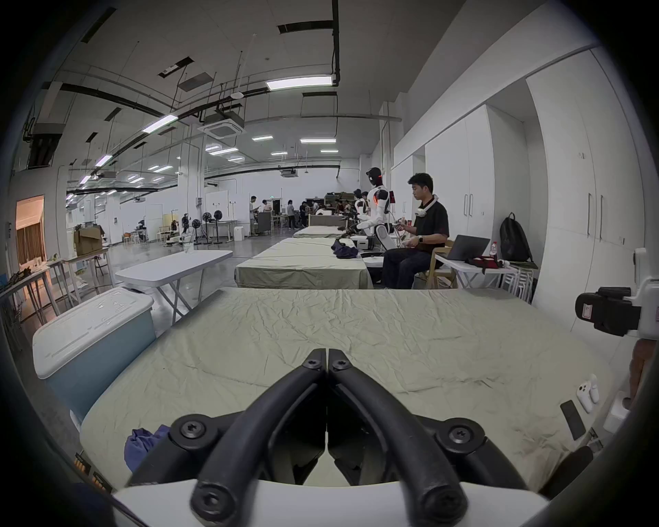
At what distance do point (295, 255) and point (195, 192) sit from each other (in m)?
6.996

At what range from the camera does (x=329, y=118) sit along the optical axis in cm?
542.8

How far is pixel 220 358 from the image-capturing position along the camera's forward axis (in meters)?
0.527

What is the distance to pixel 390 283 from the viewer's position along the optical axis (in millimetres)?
2047

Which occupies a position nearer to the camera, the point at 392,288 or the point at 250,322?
the point at 250,322

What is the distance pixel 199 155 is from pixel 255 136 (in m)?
2.492

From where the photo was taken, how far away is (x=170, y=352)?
0.491 metres

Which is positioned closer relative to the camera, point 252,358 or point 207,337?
point 252,358

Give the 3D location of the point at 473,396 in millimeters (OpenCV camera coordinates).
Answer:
(404, 370, 364)

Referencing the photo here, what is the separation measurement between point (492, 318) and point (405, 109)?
6.610m

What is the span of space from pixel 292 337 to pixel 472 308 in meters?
0.913

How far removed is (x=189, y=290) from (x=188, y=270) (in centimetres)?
214.6

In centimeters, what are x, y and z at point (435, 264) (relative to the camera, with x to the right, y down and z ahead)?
(96.8, 0.0, 161.7)

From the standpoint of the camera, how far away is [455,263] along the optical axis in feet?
3.835

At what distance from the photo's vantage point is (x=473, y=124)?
1.467 meters

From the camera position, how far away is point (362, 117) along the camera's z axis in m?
5.017

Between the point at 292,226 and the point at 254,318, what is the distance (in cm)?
676.0

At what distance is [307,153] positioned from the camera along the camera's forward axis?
695.0 cm

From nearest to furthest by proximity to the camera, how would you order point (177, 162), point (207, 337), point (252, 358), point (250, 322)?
point (252, 358) < point (207, 337) < point (250, 322) < point (177, 162)

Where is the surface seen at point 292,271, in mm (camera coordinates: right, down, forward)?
(-296, 58, 1555)

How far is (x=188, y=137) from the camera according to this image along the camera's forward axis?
523.3cm

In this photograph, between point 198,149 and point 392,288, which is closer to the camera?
point 392,288

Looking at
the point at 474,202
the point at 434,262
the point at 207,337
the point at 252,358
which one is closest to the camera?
the point at 252,358
